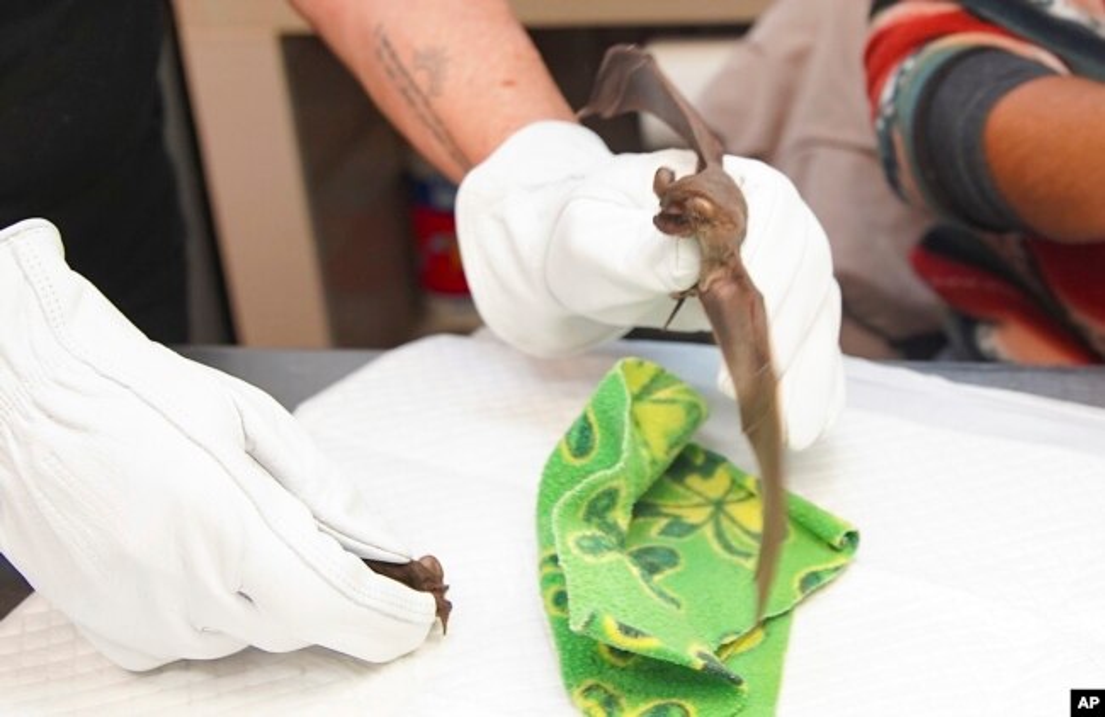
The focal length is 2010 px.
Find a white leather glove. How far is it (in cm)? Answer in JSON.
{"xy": [628, 269], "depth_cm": 83.4}
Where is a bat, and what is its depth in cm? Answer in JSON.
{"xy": [716, 274], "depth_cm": 79.7}
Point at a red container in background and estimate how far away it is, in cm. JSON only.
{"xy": [436, 233], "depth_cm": 175.1}
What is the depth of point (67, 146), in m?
1.020
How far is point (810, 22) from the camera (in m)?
1.337
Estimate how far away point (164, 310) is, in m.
1.142
